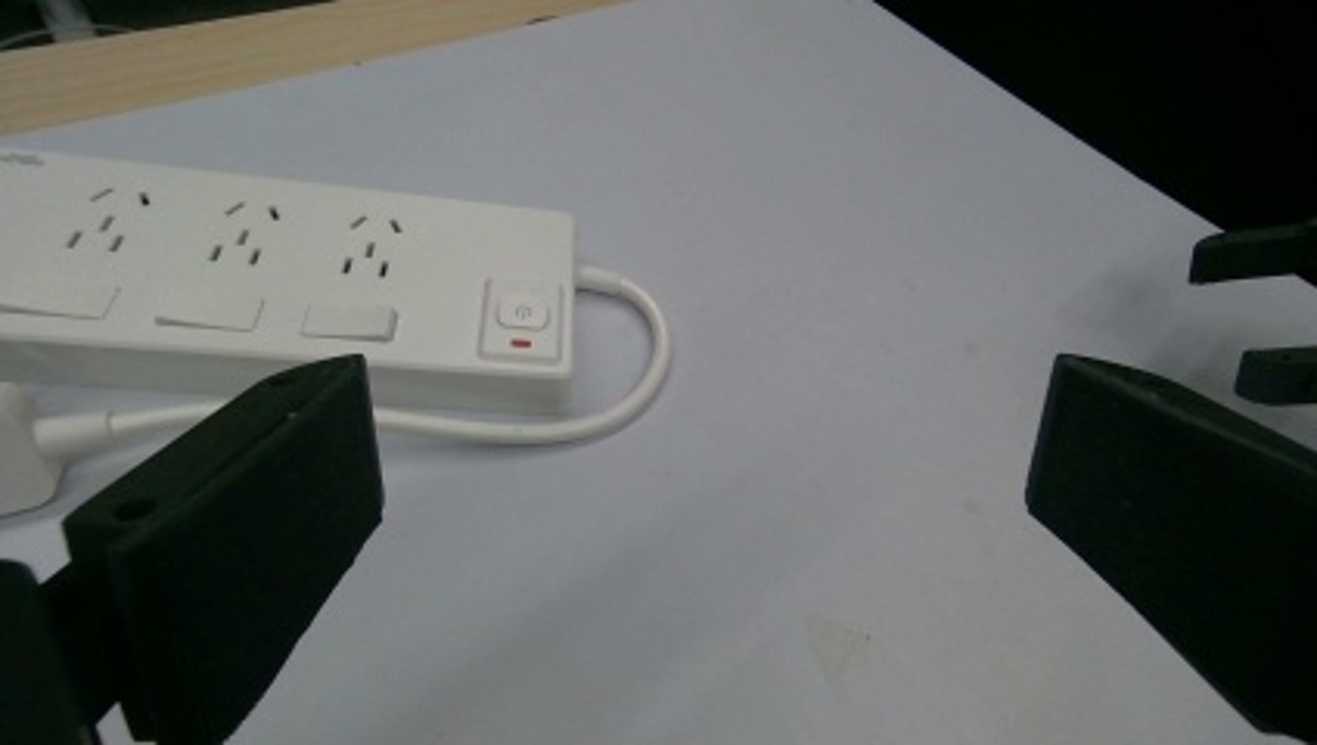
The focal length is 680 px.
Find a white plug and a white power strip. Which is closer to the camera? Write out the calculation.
White plug: at (29, 470), depth ~ 19.0 cm
White power strip: at (194, 277), depth ~ 22.9 cm
Comparison: 19.0 < 22.9
Answer: white plug
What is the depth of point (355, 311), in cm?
23.2
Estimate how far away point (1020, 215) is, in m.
0.399
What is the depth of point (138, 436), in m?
0.203
